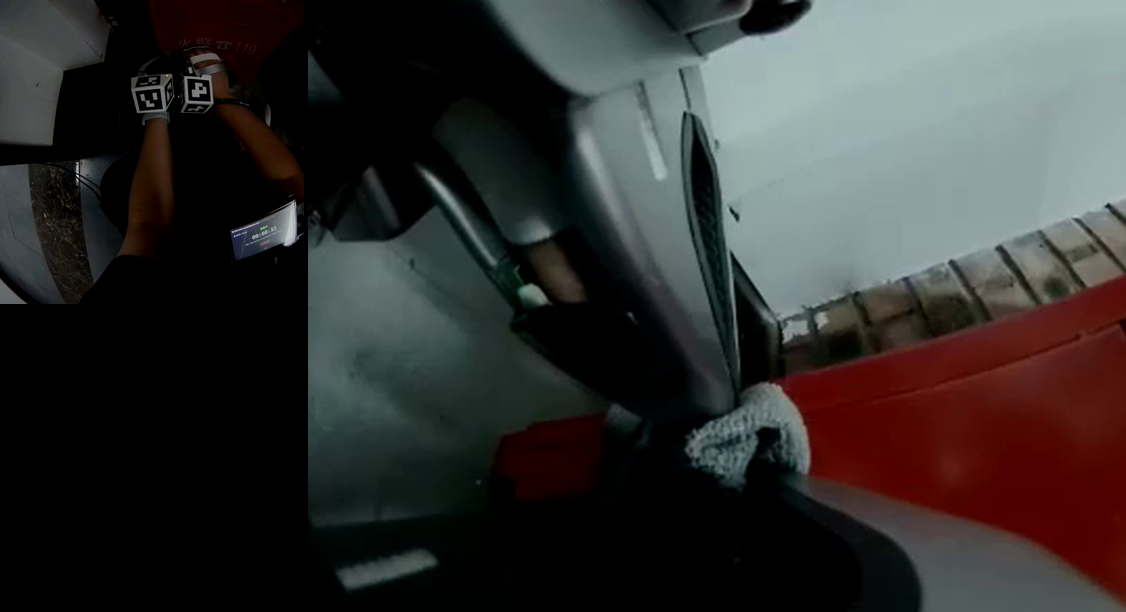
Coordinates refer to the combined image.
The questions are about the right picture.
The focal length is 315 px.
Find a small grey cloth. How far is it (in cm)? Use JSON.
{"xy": [745, 430], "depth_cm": 7.9}
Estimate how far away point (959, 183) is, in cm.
27.0
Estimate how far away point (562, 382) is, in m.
0.263
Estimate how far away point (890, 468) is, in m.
0.086
